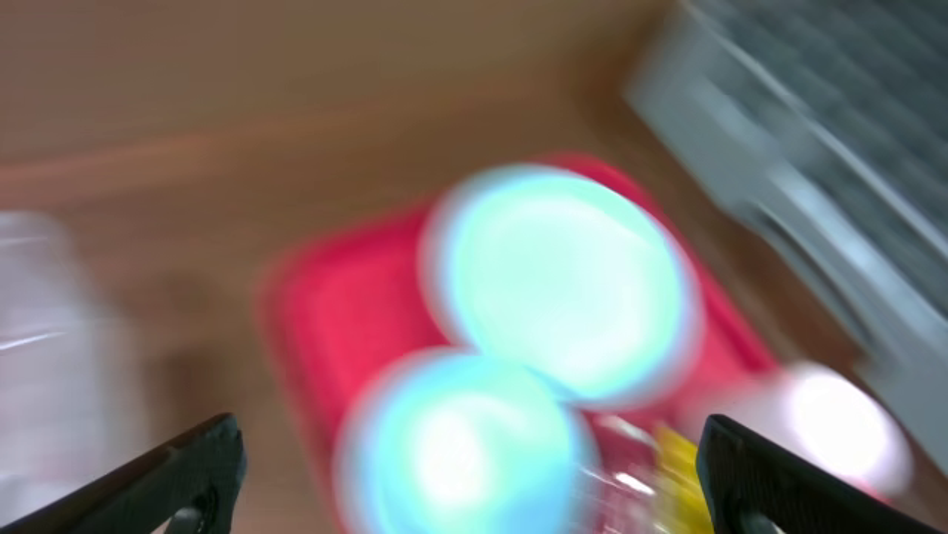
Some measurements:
Relative to the photo, should the light blue bowl at pixel (465, 453) be pushed down or up so it arrives at the red tray at pixel (347, 318)?
A. down B. up
Answer: B. up
Hey, are your fingertips off to the left of the red tray at pixel (347, 318)?
A. Yes B. No
Answer: B. No
